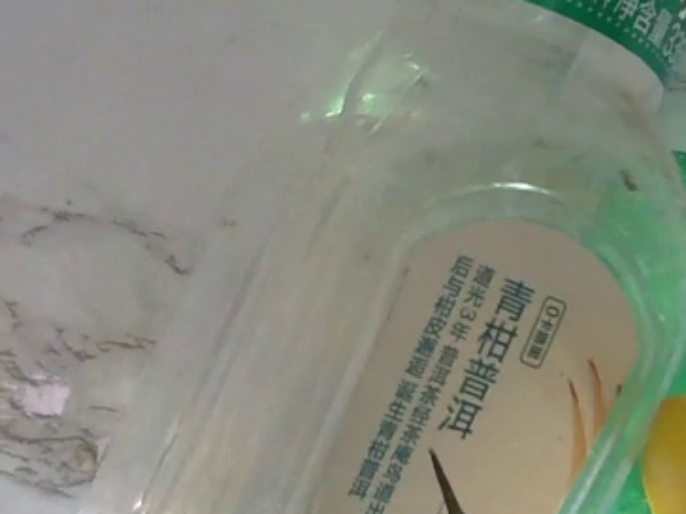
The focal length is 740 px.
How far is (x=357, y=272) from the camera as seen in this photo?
0.253 ft

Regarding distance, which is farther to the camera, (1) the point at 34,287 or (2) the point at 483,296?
(1) the point at 34,287

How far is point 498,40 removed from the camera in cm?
8.7

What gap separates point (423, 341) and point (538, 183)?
21mm

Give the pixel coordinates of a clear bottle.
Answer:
[451, 319]

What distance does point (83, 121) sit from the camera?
4.59 inches

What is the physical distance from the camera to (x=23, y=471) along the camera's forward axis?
0.423ft

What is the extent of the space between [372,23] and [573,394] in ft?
0.242

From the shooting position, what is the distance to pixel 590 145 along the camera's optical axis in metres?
0.083

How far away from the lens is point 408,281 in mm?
77

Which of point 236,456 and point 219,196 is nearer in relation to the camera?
point 236,456

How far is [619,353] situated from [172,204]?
0.075 meters

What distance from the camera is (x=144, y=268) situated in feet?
0.414

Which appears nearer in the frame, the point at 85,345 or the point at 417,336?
the point at 417,336

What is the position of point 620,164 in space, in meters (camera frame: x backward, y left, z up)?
(-0.084, -0.031, 0.010)

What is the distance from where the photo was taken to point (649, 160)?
0.087 meters

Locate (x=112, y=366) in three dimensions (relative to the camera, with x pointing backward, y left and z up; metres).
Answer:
(-0.129, 0.041, -0.019)
